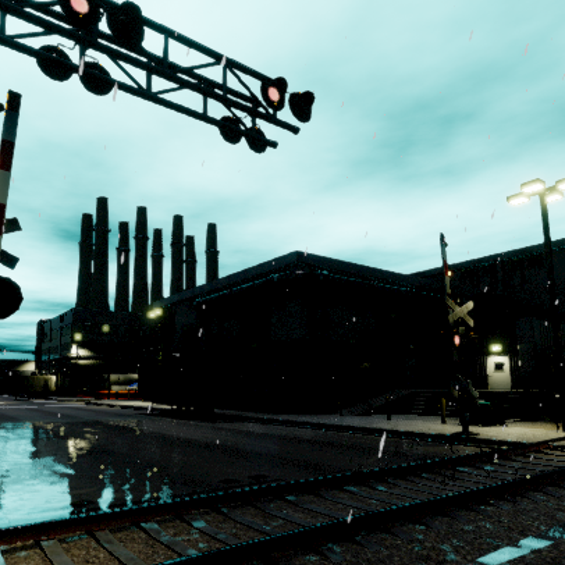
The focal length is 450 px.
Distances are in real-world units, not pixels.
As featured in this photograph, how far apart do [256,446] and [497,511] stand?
9226 mm

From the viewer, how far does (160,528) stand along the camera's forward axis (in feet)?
19.0

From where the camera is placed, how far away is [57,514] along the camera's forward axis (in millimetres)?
6609

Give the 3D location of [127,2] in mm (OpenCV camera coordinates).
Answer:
(-2673, -4649, 7728)

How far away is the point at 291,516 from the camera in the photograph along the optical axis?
653cm

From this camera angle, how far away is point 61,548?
474cm

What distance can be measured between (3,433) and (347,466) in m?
15.8

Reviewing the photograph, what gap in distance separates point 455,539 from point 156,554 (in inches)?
156

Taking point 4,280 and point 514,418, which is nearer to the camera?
point 4,280

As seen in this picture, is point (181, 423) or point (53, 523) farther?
point (181, 423)

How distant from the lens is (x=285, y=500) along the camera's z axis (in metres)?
7.43

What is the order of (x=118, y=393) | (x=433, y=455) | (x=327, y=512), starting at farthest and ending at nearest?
(x=118, y=393), (x=433, y=455), (x=327, y=512)

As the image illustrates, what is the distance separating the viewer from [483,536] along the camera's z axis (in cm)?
623

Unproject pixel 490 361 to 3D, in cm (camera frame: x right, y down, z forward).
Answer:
(1501, 612, 3490)

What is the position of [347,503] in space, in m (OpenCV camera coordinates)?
(1.07, 3.81, 7.47)

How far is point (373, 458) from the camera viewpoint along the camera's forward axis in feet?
42.4

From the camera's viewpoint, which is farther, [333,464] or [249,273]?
[249,273]

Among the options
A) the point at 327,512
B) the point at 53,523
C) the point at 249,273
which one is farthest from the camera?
the point at 249,273

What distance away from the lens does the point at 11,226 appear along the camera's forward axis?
26.3ft

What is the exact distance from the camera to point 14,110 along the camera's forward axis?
8389 mm

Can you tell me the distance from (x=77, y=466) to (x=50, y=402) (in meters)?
48.7

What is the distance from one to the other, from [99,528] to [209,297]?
103 ft

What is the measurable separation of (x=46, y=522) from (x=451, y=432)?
53.8ft
